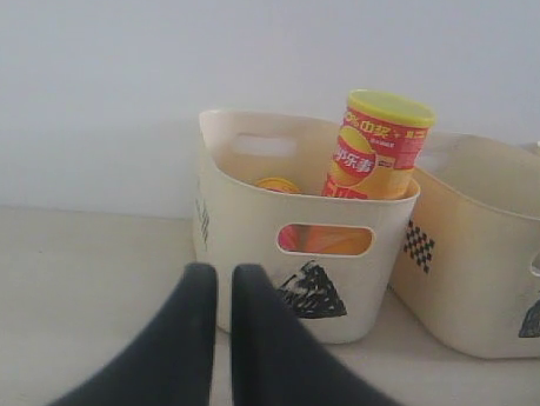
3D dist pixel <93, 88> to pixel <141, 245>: 18cm.
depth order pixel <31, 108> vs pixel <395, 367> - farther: Pixel <31, 108>.
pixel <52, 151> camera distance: 63cm.
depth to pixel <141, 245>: 62cm.
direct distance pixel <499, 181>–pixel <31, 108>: 52cm.
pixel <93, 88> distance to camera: 61cm.
